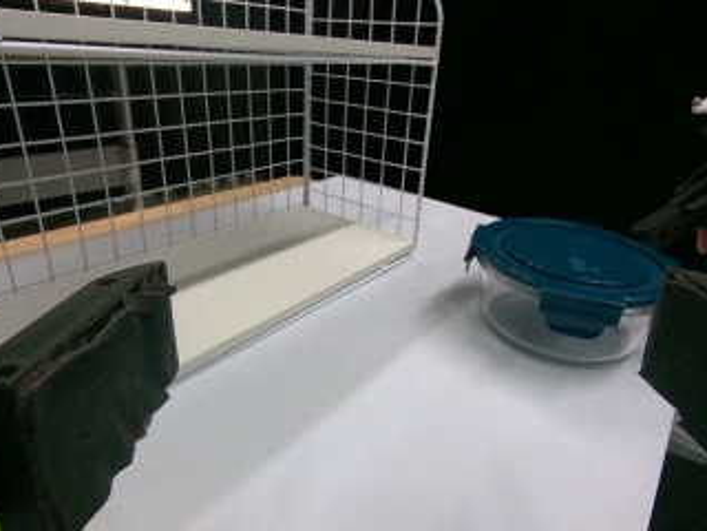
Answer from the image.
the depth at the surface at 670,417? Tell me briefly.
Maybe 30 centimetres.
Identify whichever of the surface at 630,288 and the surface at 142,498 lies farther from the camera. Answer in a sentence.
The surface at 630,288 is farther.
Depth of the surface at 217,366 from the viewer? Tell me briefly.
Depth: 32 centimetres.
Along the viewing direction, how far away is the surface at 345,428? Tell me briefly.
Roughly 27 centimetres.
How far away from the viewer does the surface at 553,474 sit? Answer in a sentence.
I'd say 25 centimetres.
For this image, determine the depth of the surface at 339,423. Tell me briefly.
Around 28 centimetres.
